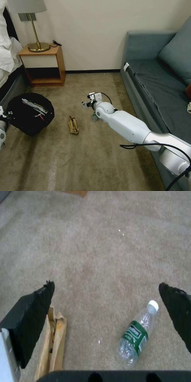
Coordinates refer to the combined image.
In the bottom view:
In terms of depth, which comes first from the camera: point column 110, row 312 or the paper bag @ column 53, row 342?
The paper bag @ column 53, row 342
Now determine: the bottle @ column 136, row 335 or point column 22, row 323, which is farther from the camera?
The bottle @ column 136, row 335
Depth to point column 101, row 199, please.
29.4 inches
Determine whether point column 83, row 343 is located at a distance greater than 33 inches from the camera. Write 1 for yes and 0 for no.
0
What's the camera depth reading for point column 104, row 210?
27.5 inches
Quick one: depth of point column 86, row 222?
25.9 inches
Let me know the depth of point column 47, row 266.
21.1 inches
